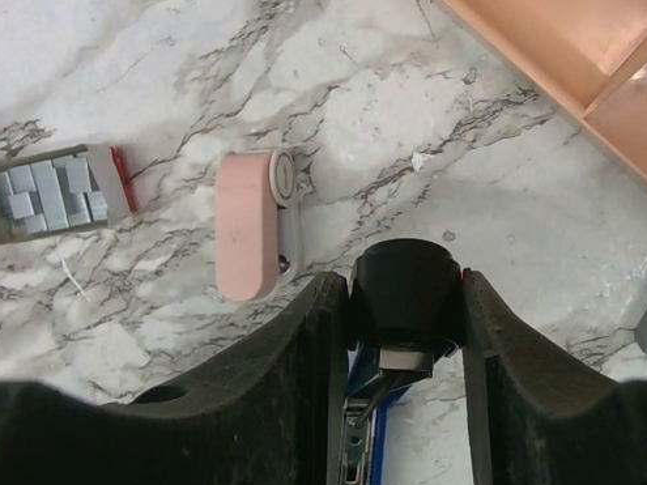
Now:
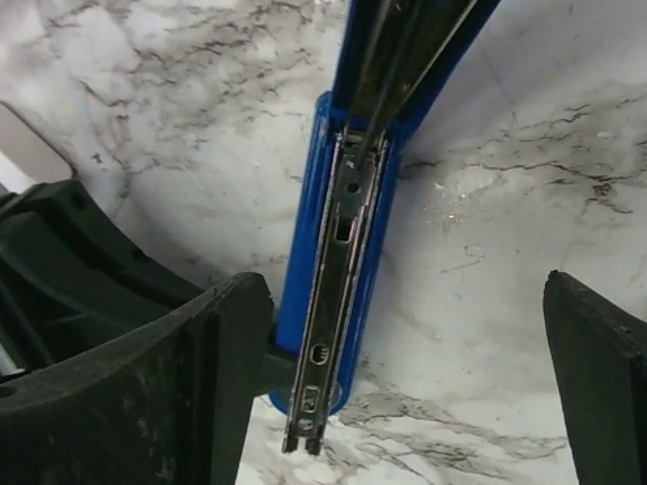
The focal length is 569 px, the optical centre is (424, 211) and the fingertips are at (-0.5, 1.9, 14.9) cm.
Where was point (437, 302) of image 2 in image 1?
out of view
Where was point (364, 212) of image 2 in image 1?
[365, 457]
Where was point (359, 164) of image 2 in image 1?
[360, 423]
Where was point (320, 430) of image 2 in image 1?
out of view
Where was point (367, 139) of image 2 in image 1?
[372, 410]
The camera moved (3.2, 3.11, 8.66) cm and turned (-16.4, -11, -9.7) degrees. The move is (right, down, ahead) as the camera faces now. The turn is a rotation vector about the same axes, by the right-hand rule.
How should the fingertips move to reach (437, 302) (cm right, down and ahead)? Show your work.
Match in image 1: out of view, so can't triangulate
Depth by eye: about 22.6 cm
Right of the camera = (x - centre x) * depth / focal length = (437 - 424) * 22.6 / 569 = 0.5 cm
Down from the camera = (y - centre y) * depth / focal length = (302 - 211) * 22.6 / 569 = 3.6 cm
From the fingertips = (right, down, depth) - fingertips = (0.5, 3.6, 22.6) - (-0.5, 1.9, 14.9) = (1.0, 1.7, 7.7) cm
If I closed now, would that point be between the fingertips? no
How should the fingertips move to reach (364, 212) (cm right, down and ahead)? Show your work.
Match in image 1: (365, 457)
Lens distortion: small
With the camera's turn undone = (365, 457) rotated by (16.4, 11, 9.7) degrees = (451, 277)
Parallax in x = 451 - 364 = 87 px
Pixels from centre = 451 - 424 = 27 px
Depth = (focal length * move right - pixels from centre * move ahead) / parallax = (569 * 3.2 - 27 * 8.66) / 87 = (1820.8 - 233.82) / 87 = 1586.98 / 87 = 18.2 cm
Right of the camera = (x - centre x) * depth / focal length = (364 - 424) * 18.2 / 569 = -1.9 cm
Down from the camera = (y - centre y) * depth / focal length = (212 - 211) * 18.2 / 569 = 0.0 cm
From the fingertips = (right, down, depth) - fingertips = (-1.9, 0.0, 18.2) - (-0.5, 1.9, 14.9) = (-1.4, -1.9, 3.3) cm
If I closed now, would that point be between the fingertips? no
